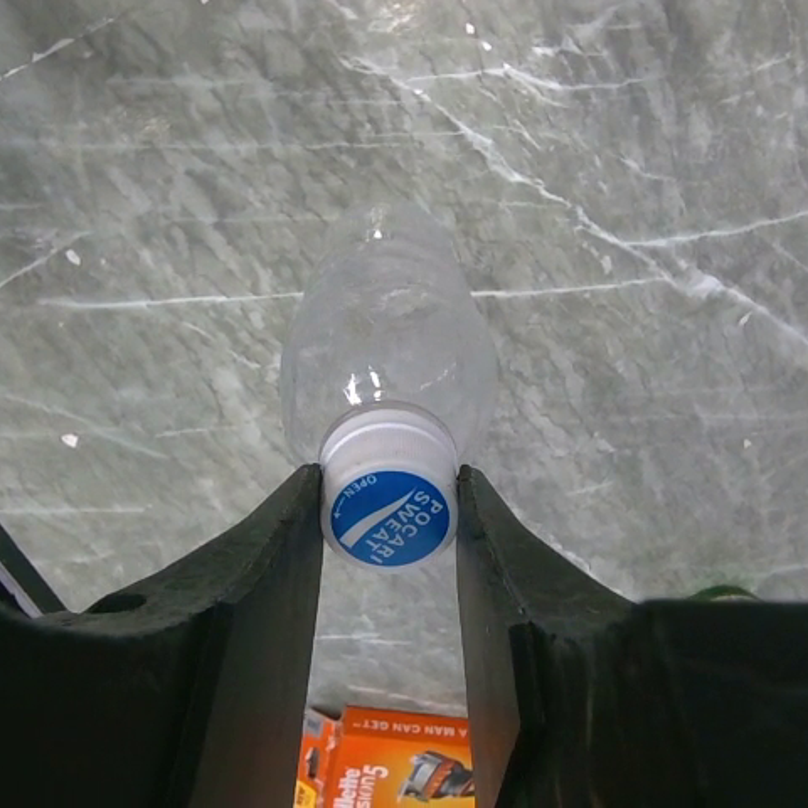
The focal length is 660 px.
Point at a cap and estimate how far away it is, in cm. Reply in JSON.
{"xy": [388, 458], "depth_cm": 13.9}
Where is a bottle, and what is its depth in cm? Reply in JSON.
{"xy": [388, 357], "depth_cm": 17.5}
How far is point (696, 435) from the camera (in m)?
0.384
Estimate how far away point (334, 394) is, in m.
0.174
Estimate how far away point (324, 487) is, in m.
0.148
